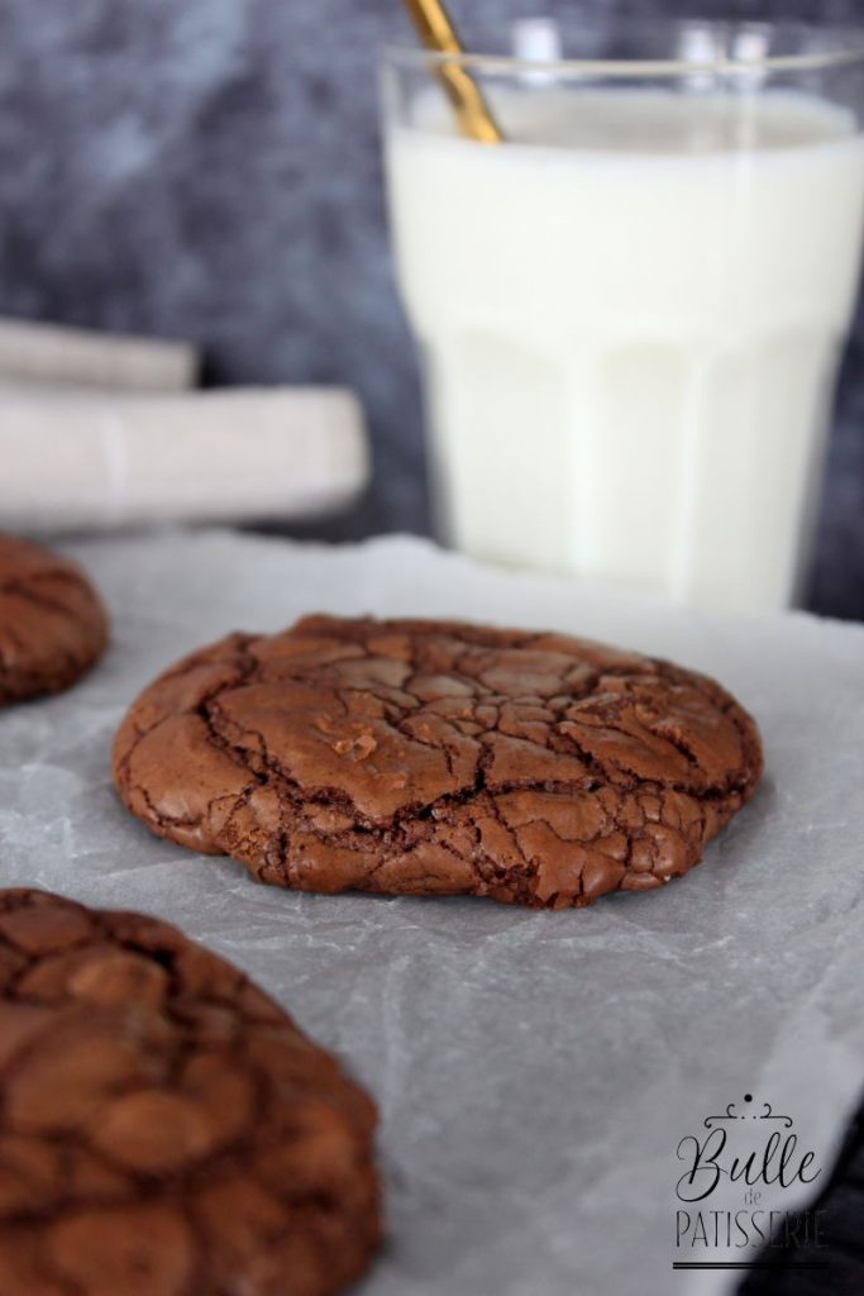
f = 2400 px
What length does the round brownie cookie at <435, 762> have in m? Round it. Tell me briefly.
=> About 0.08 m, I think.
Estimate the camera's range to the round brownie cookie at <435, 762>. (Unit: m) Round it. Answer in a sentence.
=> I'd say 0.31 m.
